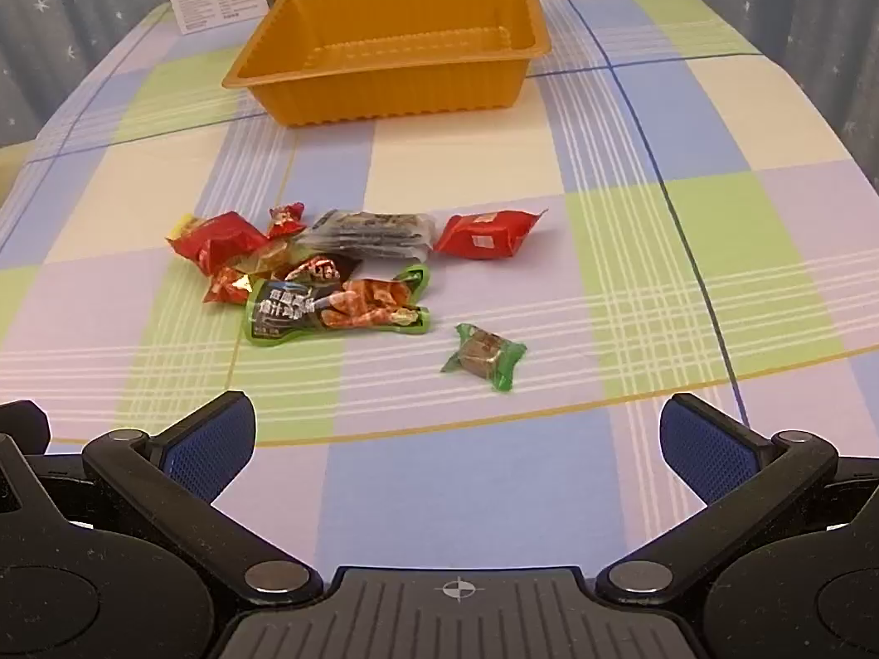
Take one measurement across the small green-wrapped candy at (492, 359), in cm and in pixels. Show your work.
Physical size: about 3.3 cm
Endpoints: (457, 347), (514, 368)
Size in pixels = sqrt((514 - 457)^2 + (368 - 347)^2) = 61 px
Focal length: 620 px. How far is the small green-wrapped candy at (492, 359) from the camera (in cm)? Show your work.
Depth = focal length * physical size / size in pixels = 620 * 3.3 / 61 = 33.5 cm
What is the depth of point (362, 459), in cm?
30.8
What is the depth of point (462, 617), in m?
0.051
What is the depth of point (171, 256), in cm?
44.1
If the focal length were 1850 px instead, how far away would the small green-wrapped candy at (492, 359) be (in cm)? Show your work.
Depth = focal length * physical size / size in pixels = 1850 * 3.3 / 61 = 100.1 cm
